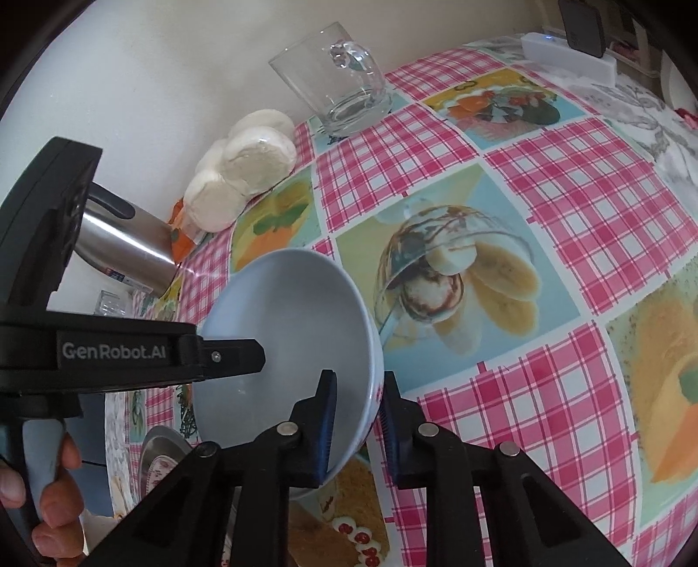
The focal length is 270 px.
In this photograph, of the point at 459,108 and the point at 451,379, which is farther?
the point at 459,108

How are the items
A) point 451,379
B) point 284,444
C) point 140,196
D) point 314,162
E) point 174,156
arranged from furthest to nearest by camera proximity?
point 140,196 → point 174,156 → point 314,162 → point 451,379 → point 284,444

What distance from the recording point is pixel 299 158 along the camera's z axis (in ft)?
0.888

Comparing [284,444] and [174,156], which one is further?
[174,156]

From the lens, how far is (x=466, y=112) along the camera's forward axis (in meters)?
0.165

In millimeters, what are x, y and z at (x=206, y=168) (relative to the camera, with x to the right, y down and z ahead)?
(-170, -160, 243)

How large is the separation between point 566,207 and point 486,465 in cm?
13.7

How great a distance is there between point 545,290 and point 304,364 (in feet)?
0.426

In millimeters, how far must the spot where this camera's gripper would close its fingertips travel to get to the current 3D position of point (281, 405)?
46

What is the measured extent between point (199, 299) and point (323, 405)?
24.9 cm

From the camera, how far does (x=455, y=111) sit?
0.561ft

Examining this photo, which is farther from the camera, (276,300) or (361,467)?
(276,300)

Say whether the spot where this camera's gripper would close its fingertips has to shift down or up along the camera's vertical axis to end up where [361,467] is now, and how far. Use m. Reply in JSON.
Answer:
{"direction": "down", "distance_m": 0.048}

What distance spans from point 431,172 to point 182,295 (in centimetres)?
33.1

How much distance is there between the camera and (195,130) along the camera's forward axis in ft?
1.006

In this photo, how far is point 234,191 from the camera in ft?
0.839

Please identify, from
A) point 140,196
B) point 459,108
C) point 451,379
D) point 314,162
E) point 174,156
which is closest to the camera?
point 451,379

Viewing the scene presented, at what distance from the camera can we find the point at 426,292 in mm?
138

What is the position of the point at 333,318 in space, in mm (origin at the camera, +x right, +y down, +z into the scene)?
(-10, 5, 128)

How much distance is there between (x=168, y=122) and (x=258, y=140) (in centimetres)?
25.2

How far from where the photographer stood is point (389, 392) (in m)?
0.100

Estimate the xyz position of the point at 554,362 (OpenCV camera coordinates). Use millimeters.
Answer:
(89, 24, 93)

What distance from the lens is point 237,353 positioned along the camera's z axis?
12.8 cm

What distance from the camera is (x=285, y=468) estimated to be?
0.215 feet

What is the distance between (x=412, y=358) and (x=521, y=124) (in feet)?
0.615

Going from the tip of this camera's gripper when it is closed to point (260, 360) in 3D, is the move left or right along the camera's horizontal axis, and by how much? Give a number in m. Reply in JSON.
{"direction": "left", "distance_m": 0.054}

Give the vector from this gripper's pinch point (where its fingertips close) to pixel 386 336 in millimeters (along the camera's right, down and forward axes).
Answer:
(16, -21, 13)
